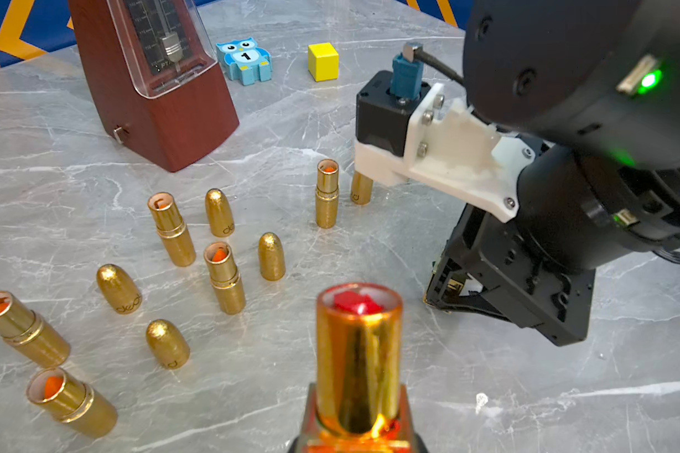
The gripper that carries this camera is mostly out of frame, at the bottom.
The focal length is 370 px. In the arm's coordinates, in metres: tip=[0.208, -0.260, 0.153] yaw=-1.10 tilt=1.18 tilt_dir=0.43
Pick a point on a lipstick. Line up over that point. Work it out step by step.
Lipstick: at (359, 366)
Spot straight below the gripper: (359, 452)
Offset right in the picture ≈ -0.005 m
Offset up in the picture ≈ 0.004 m
Picture right, in the arm's axes = (cos(yaw), sin(yaw)) = (cos(-1.10), sin(-1.10)) = (0.454, -0.891)
Picture up, in the arm's axes = (-sin(yaw), cos(yaw)) = (0.891, 0.454)
Move = offset right × picture right + offset up × picture up = -0.005 × (0.454, -0.891) + 0.004 × (0.891, 0.454) = (0.001, 0.006) m
Target = tip + move = (0.208, -0.260) + (0.001, 0.006) = (0.209, -0.254) m
Length of the move = √(0.001² + 0.006²) = 0.006 m
Lined up already (within 0.02 m)? 0.006 < 0.02, so yes
